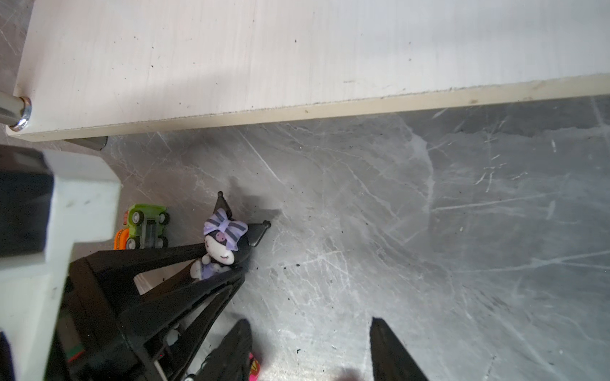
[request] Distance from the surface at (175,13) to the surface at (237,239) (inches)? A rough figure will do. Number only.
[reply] 6
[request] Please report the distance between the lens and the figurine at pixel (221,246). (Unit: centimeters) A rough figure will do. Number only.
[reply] 18
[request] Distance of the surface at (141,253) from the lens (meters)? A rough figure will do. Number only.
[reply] 0.17
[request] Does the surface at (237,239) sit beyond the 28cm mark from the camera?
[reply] No.
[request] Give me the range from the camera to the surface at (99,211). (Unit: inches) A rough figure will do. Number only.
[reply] 4
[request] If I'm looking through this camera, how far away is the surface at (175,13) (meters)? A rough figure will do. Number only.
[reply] 0.18
